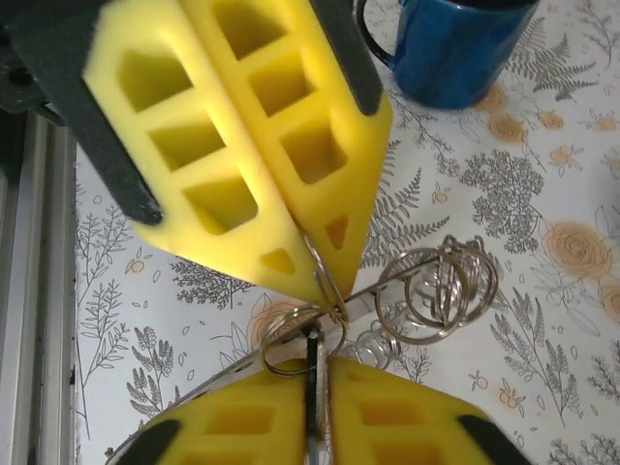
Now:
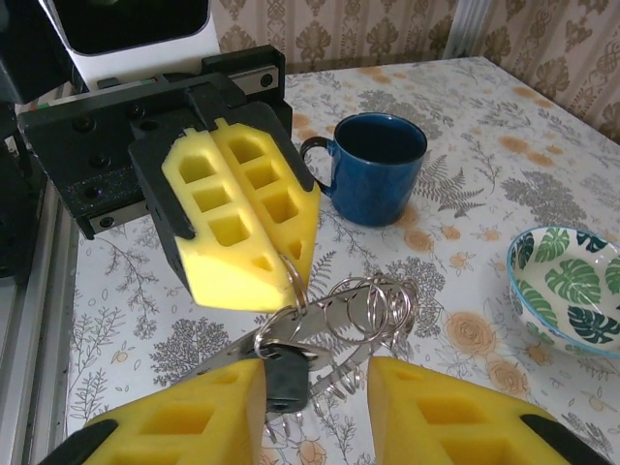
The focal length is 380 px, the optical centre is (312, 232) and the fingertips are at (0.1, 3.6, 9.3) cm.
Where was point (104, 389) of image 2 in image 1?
[118, 305]
